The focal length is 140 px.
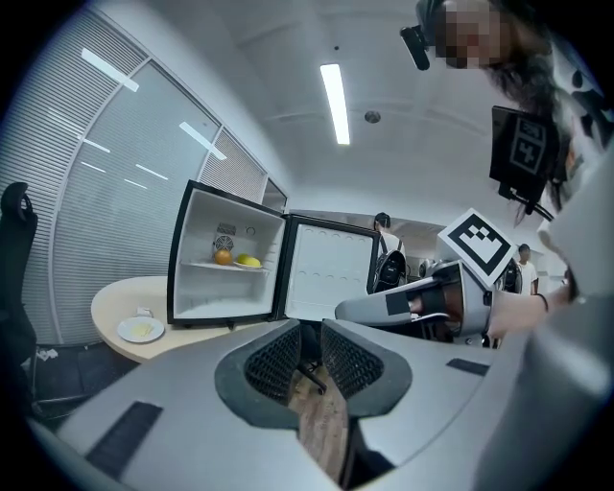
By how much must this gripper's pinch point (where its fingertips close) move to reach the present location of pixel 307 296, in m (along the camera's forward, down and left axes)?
(0.458, 0.151, 0.012)

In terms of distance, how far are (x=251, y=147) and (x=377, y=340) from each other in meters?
2.45

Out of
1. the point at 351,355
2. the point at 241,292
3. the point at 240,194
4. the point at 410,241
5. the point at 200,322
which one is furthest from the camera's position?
the point at 410,241

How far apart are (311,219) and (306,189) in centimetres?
255.9

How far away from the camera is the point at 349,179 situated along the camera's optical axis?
2646 millimetres

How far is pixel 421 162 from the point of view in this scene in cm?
220.4

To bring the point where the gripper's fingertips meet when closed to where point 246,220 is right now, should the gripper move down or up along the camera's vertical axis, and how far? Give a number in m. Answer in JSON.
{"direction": "up", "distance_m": 0.179}

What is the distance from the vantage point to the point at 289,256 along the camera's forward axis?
57.4 cm

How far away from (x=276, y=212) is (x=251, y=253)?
0.27 metres

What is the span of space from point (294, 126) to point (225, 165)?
5.299 feet

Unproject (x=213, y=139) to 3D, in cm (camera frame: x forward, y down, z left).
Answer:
(121.6, -118.5, 105.2)

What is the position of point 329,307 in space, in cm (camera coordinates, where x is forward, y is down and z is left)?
(56.0, 24.9, -8.5)

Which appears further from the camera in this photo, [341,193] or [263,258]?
[341,193]

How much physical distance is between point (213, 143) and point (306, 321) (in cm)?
189.7

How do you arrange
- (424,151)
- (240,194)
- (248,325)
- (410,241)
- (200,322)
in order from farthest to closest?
(410,241)
(424,151)
(240,194)
(248,325)
(200,322)

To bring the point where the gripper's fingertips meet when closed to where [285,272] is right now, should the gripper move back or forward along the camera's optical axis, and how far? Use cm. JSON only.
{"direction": "forward", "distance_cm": 45.7}

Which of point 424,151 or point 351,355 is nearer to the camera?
point 351,355

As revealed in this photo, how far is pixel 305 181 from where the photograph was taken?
2938mm

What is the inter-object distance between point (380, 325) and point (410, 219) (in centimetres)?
280.5

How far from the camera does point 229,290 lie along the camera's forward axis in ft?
2.08

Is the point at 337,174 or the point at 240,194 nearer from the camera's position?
the point at 240,194

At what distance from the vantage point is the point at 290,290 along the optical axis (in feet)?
1.85

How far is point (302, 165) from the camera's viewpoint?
298.9 centimetres

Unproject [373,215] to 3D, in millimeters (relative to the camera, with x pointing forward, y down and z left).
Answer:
(2454, -562, -1173)

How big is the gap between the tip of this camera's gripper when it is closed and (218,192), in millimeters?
488

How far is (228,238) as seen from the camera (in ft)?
2.06

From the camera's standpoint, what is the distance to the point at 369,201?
2492 mm
